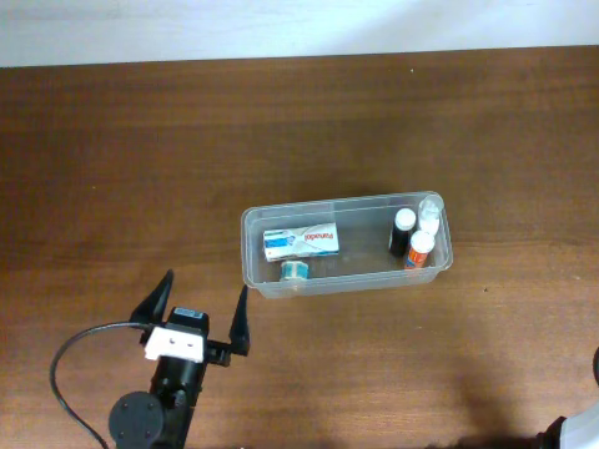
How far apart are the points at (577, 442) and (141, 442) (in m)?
0.48
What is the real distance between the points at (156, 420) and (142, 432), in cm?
1.6
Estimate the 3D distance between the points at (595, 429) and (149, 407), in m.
0.47
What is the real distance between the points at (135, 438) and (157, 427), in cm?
2.4
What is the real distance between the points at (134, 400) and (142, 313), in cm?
12.5
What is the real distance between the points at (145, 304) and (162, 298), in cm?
4.3
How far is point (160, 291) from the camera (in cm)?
70.6
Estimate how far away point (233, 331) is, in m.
0.68
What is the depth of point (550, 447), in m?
0.70
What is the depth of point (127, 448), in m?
0.57
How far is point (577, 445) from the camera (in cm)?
64.8
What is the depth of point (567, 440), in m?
0.67
